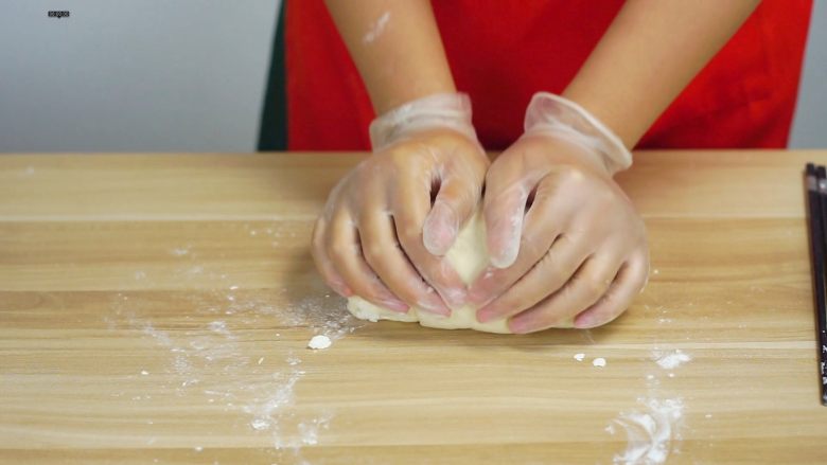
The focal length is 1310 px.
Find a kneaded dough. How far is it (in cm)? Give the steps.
Pixel: (467, 269)
Edges: (358, 318), (488, 263)
Apparent span = √((488 - 358)² + (318 - 263)²) = 141 px
Real span ≈ 8.7 cm
Distance from the camera = focal length · real span / apparent span = 1310 · 8.7 / 141 = 80.8 cm
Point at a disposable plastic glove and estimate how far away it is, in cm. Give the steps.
Pixel: (560, 225)
Edges: (553, 326), (564, 100)
Apparent span = √((564 - 553)² + (326 - 100)²) = 226 px
Real span ≈ 14.0 cm
Distance from the camera = focal length · real span / apparent span = 1310 · 14.0 / 226 = 81.2 cm
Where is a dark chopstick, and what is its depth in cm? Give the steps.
Pixel: (819, 261)
Edges: (814, 165), (823, 405)
Apparent span = √((823 - 814)² + (405 - 165)²) = 240 px
Real span ≈ 16.6 cm
Distance from the camera = focal length · real span / apparent span = 1310 · 16.6 / 240 = 90.6 cm
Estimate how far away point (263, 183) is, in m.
0.978
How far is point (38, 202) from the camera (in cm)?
96.0
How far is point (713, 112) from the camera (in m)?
1.008
